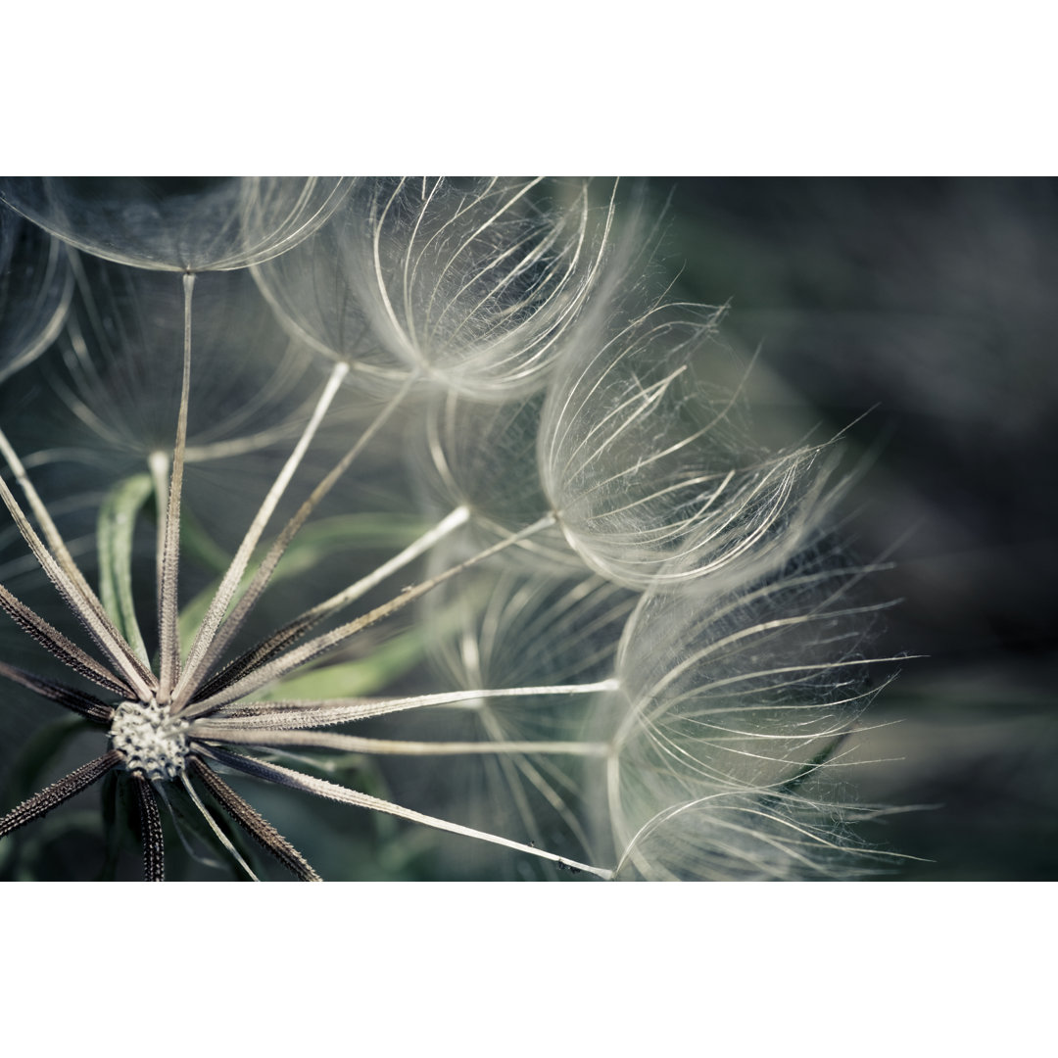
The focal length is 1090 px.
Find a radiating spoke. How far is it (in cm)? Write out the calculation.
Position in the image: (385, 806)
Endpoints: (211, 752), (610, 876)
Span in pixels = √((610 - 211)² + (876 - 752)²) = 418 px
True span ≈ 3.0 cm
Distance from the camera = focal length · true span / span in pixels = 1090 · 3.0 / 418 = 7.8 cm
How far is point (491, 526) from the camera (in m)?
0.101
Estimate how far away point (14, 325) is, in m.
0.101
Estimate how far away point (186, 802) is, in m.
0.080
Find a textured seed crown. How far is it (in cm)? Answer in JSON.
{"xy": [149, 739], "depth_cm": 7.6}
